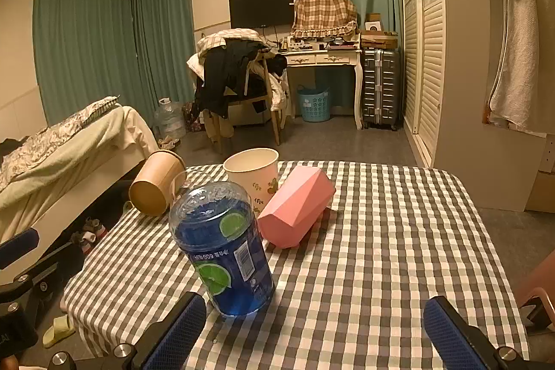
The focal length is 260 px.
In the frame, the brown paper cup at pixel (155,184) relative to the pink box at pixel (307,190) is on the left.
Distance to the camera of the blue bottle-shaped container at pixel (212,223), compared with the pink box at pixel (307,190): closer.
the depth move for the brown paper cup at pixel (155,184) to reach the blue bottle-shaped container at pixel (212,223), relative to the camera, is closer
